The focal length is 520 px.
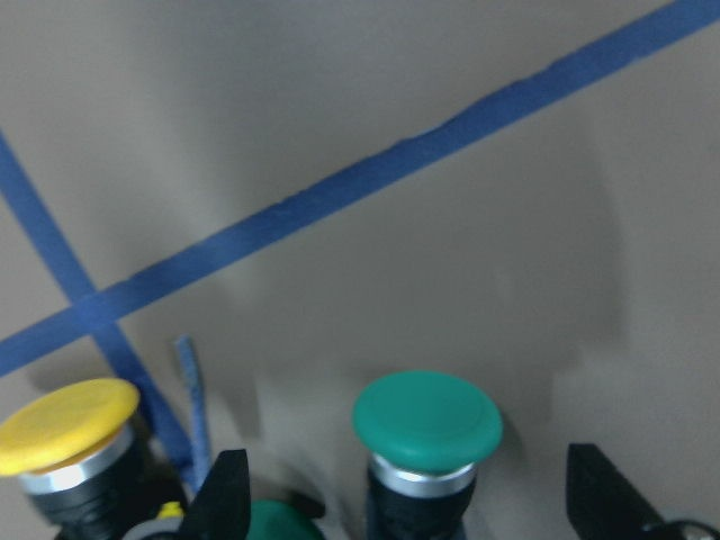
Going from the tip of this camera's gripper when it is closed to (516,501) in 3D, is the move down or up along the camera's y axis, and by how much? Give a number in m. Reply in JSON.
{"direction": "down", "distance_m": 0.019}

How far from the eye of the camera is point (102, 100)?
0.479 feet

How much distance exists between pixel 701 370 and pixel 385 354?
99 mm

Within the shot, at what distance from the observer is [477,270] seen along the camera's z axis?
156 mm

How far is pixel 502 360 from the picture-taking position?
0.162m

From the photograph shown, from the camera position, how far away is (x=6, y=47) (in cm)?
14.3

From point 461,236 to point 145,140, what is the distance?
95mm

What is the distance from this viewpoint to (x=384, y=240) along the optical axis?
15.4 centimetres

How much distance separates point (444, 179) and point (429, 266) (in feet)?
0.084

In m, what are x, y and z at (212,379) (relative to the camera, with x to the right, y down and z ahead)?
(-0.048, 0.034, 0.165)

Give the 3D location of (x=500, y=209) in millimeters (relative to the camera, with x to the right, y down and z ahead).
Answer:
(40, -18, 151)

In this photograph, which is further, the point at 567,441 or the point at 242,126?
the point at 567,441

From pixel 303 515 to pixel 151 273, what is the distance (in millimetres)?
93

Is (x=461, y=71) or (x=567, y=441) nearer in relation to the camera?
(x=461, y=71)

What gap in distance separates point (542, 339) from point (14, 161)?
0.165 m

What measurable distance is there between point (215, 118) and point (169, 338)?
0.223 feet

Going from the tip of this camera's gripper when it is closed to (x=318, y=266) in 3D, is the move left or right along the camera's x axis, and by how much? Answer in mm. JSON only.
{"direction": "left", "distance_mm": 26}

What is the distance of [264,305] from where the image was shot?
6.27 inches

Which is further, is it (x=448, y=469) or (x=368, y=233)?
(x=368, y=233)

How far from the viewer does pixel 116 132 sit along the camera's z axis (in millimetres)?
148

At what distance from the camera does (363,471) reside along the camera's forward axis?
17.2cm

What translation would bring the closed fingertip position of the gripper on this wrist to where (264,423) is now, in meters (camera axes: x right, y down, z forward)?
(-0.044, -0.009, 0.008)

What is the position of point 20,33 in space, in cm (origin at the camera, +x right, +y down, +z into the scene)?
(-9.4, -6.5, 14.2)

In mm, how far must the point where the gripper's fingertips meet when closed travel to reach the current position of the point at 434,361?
31

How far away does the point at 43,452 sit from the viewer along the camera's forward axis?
5.25 inches
